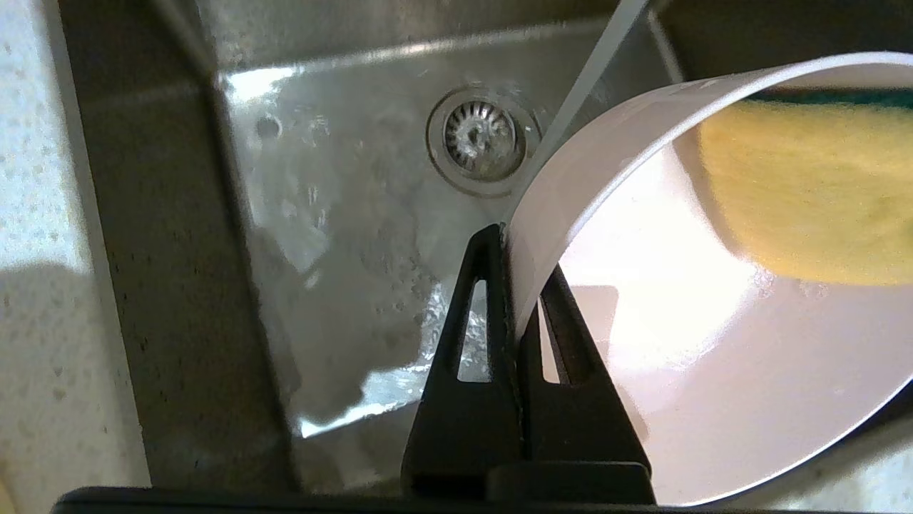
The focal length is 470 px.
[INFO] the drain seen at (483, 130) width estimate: 9.8 cm
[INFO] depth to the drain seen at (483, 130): 45.0 cm
